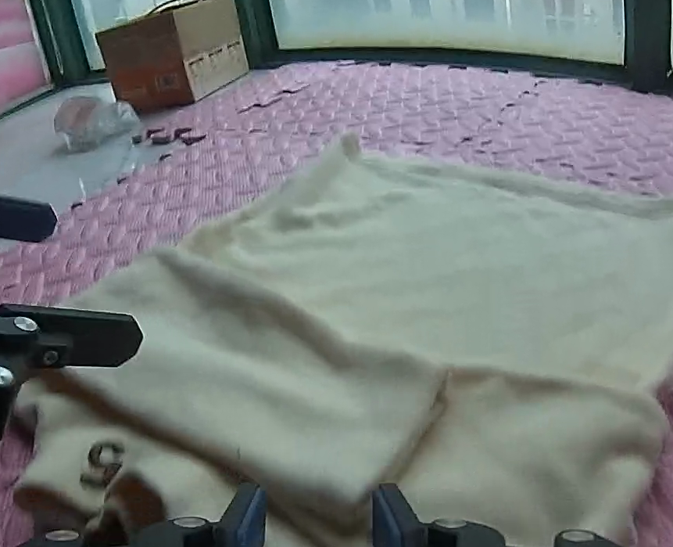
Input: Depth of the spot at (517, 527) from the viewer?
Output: Estimated at 5.8 in.
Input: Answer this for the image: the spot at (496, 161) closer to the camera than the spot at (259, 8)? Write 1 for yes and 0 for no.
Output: 1
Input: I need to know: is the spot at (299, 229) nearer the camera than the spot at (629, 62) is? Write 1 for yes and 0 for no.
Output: 1
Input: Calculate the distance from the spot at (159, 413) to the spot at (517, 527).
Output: roughly 5.2 in
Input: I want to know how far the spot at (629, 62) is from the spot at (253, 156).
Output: About 17.9 in, straight-line.
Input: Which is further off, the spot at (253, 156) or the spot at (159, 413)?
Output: The spot at (253, 156) lies farther out.
